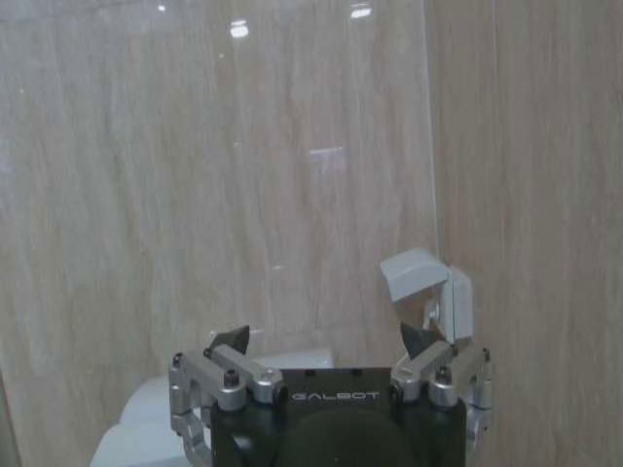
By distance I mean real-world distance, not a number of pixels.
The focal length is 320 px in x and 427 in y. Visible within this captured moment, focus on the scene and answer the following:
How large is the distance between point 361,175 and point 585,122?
1.364 ft

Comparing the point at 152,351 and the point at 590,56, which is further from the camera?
the point at 152,351

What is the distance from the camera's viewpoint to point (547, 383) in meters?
0.41

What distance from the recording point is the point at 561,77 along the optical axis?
13.79 inches

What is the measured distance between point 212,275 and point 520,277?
59.3 cm

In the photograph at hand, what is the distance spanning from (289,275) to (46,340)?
0.58 meters

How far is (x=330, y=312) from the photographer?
735 millimetres

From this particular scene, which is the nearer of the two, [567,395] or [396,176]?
[567,395]

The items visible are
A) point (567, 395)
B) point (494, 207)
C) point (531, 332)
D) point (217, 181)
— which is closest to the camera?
point (567, 395)

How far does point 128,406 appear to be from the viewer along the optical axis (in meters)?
0.60

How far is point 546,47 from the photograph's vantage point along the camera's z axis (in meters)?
0.37

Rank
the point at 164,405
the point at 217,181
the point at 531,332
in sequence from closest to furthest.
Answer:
1. the point at 531,332
2. the point at 164,405
3. the point at 217,181

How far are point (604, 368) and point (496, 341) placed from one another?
186 millimetres

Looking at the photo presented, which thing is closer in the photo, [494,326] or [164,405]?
[494,326]

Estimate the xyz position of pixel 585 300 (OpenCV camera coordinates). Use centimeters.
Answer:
(29.3, 5.1, 34.2)

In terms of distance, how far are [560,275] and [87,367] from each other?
0.93 metres

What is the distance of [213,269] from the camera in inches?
28.43

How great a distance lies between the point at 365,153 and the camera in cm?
69.7

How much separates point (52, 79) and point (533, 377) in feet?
3.28

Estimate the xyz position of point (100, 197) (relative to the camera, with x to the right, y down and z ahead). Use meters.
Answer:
(-0.478, -0.068, 0.705)

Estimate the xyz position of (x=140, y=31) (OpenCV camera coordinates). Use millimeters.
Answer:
(-377, -335, 683)

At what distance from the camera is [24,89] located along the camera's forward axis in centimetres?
69.6

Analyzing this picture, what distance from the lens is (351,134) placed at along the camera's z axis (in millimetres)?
694
